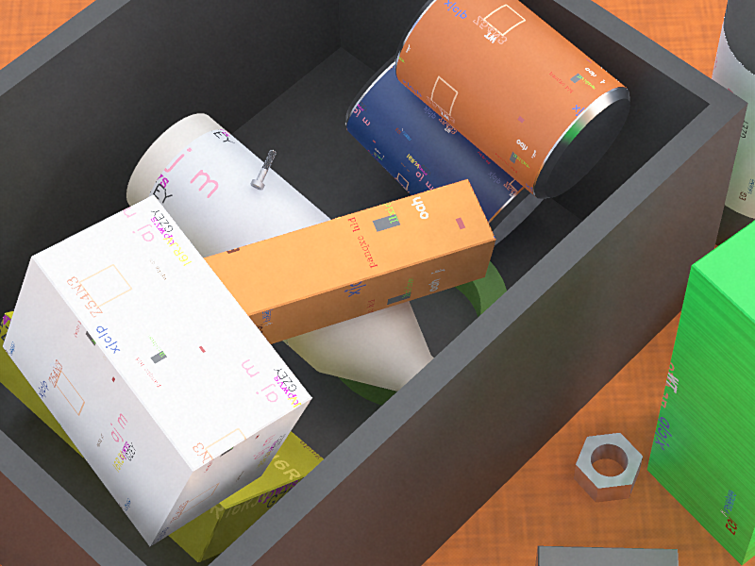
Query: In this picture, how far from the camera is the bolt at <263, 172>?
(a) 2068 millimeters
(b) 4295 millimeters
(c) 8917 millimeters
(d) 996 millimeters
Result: d
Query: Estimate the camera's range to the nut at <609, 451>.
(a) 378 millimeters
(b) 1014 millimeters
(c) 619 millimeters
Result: b
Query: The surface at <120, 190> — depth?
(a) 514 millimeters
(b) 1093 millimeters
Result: b
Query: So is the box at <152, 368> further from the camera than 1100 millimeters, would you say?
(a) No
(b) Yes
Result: a
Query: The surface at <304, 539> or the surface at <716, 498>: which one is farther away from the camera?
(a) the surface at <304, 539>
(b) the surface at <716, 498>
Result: b
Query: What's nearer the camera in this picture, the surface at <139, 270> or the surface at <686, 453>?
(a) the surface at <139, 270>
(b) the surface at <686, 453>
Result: a
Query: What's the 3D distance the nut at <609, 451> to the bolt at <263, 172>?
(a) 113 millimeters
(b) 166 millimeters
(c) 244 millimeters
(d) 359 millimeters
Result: c
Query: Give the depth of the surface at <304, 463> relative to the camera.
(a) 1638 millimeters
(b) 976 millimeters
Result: b
